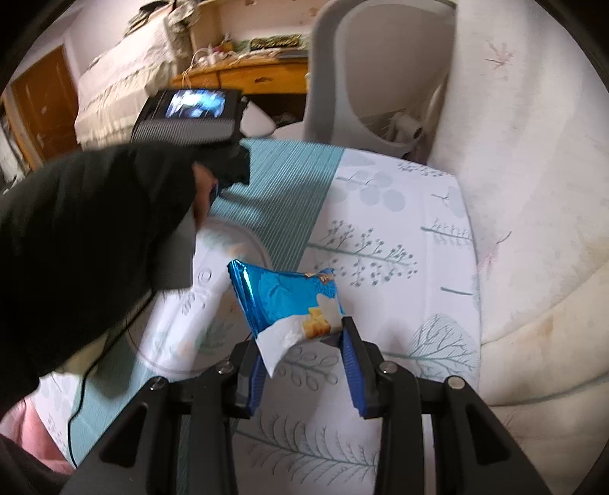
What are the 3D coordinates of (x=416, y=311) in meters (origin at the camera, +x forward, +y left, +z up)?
(0.223, -0.117, -0.052)

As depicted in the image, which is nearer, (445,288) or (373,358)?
(373,358)

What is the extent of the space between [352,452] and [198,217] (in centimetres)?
23.6

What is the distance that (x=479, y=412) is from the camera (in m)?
0.05

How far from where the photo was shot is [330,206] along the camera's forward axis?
0.30 metres

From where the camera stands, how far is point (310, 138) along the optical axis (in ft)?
1.43

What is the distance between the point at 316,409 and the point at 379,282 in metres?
0.15

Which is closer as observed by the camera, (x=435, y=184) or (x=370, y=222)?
(x=370, y=222)

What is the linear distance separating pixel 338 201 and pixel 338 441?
283 millimetres

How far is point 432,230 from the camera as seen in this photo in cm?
27.8

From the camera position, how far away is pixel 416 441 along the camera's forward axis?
0.135ft

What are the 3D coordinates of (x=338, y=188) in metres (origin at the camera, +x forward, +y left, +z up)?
(0.322, -0.048, 0.106)

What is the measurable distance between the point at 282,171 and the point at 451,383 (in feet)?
1.15

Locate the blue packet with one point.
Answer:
(289, 305)

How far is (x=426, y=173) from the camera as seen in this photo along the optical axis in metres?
0.34

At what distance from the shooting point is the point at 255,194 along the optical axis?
32.1 cm

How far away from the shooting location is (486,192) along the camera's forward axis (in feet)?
0.82

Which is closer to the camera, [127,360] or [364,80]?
[127,360]
